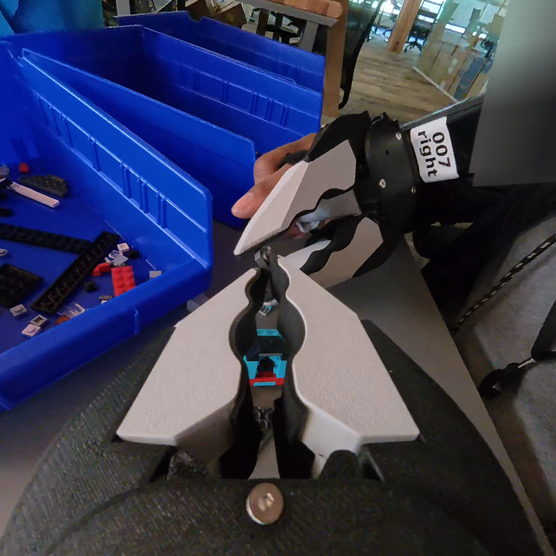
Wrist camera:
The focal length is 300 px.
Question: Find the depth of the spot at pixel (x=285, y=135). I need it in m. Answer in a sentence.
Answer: The distance from the camera to the spot at pixel (x=285, y=135) is 0.451 m.

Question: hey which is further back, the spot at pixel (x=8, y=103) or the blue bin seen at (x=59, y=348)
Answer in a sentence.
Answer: Given the spot at pixel (x=8, y=103) and the blue bin seen at (x=59, y=348), the farther one from the lens is the spot at pixel (x=8, y=103).

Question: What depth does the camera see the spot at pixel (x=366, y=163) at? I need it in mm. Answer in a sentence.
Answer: The depth of the spot at pixel (x=366, y=163) is 204 mm.

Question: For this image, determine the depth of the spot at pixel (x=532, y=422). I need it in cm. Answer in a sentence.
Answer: The spot at pixel (x=532, y=422) is at a depth of 24.5 cm.

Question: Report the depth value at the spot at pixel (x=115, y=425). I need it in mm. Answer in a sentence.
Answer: Along the camera's viewing axis, the spot at pixel (x=115, y=425) is 63 mm out.

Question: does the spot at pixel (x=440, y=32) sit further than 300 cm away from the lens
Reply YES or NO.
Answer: YES

